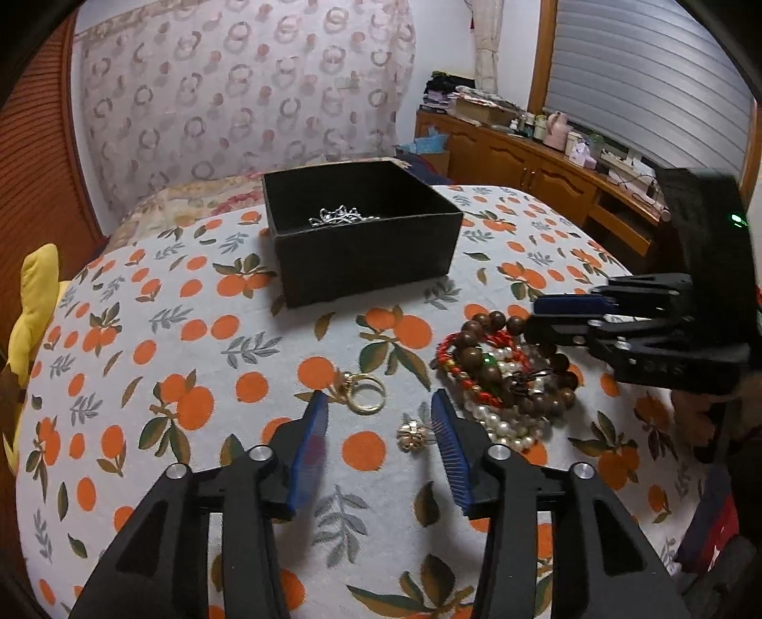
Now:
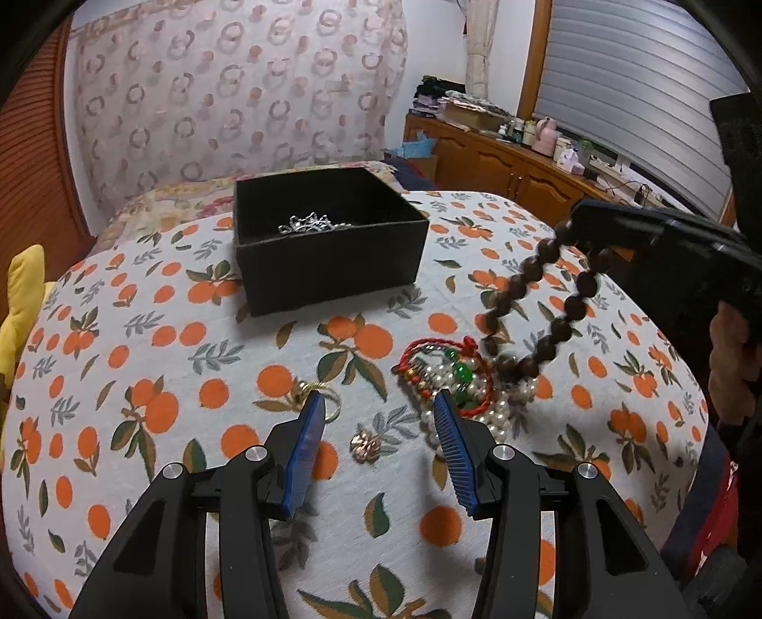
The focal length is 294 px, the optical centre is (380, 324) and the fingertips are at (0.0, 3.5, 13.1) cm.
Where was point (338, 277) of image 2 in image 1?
[376, 268]
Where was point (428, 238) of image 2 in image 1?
[460, 230]
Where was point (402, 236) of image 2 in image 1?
[436, 228]
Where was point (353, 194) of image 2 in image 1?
[378, 188]
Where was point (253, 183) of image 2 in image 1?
[280, 176]
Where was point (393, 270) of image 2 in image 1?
[428, 261]
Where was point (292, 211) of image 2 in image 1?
[321, 203]
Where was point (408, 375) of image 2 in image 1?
[448, 365]
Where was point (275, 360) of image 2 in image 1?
[315, 351]
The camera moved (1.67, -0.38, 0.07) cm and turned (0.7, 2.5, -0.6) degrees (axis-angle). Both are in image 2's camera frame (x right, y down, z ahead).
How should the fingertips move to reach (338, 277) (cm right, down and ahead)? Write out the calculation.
Match in image 1: (376, 268)
Lens distortion: small
Corrected for the turn = (376, 268) rotated by (-0.7, -2.5, 0.6) degrees = (364, 272)
Shift in x = 364 - 338 = 26 px
Pixels from centre = 364 - 380 = -16 px
Depth = (focal length · move right - pixels from centre · move ahead) / shift = (294 · 1.67 - (-16) · 0.07) / 26 = (490.98 - (-1.12)) / 26 = 492.1 / 26 = 18.9 cm
Right of the camera = (x - centre x) · depth / focal length = (338 - 380) · 18.9 / 294 = -2.7 cm
Down from the camera = (y - centre y) · depth / focal length = (277 - 324) · 18.9 / 294 = -3.0 cm
Offset = (right, down, depth) - fingertips = (-2.7, -3.0, 18.9) - (0.0, 3.5, 13.1) = (-2.7, -6.5, 5.8) cm
Would the fingertips close on that exact spot? no
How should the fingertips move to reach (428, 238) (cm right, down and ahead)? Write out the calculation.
Match in image 1: (460, 230)
Lens distortion: too large to triangulate
Estimated depth ≈ 29.0 cm
Right of the camera ≈ 4.9 cm
Down from the camera ≈ -8.8 cm
Offset = (right, down, depth) - fingertips = (4.9, -8.8, 29.0) - (0.0, 3.5, 13.1) = (4.9, -12.3, 15.9) cm
Would the fingertips close on that exact spot? no
